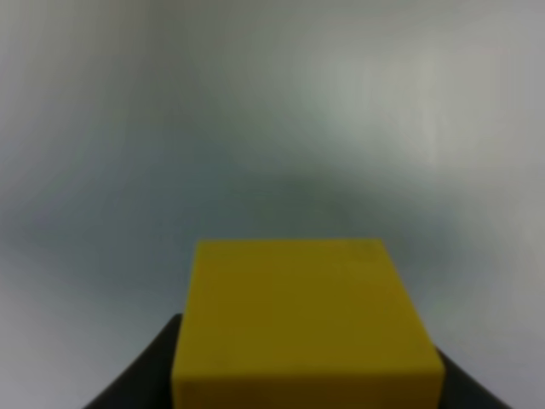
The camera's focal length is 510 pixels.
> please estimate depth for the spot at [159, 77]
14.8 cm
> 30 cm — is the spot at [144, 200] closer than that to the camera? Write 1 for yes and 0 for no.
1
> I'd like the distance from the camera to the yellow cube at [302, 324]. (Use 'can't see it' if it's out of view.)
9.7 cm
